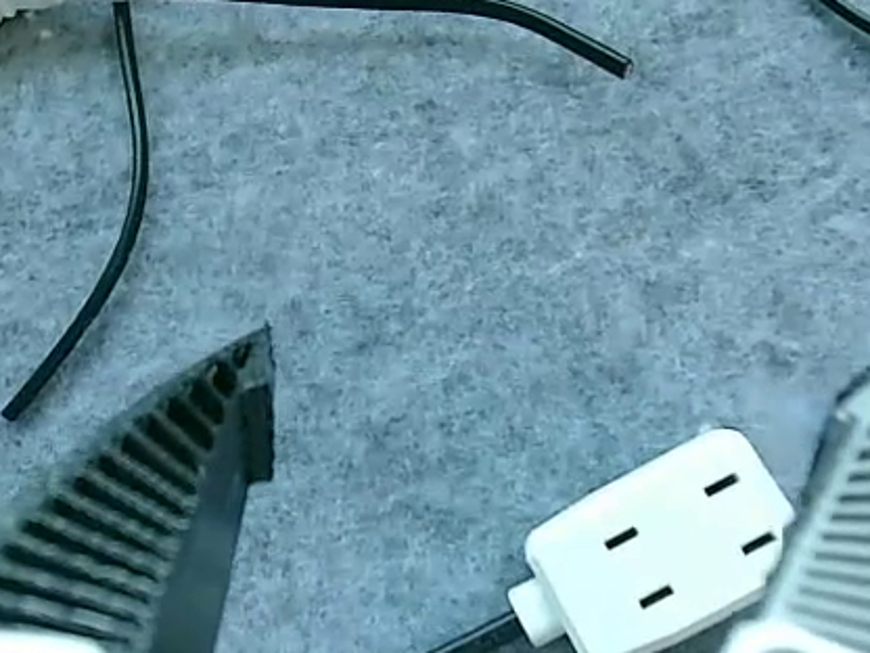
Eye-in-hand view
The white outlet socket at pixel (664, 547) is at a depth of 18.0 centimetres.
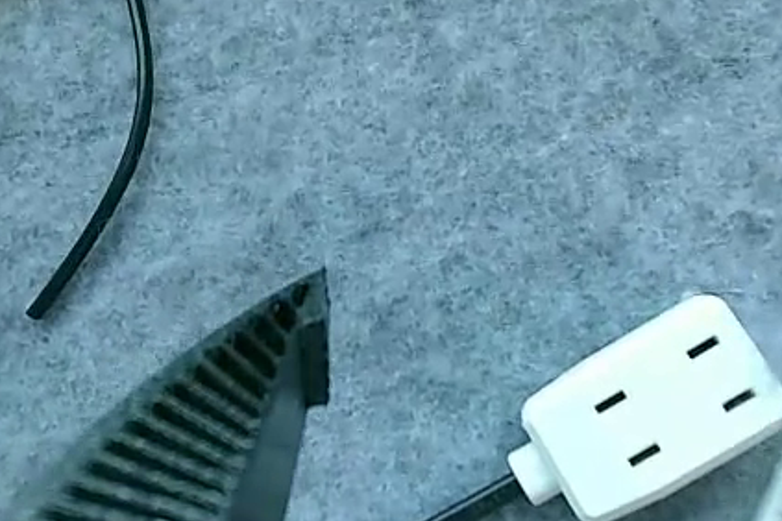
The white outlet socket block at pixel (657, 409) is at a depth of 16.9 centimetres.
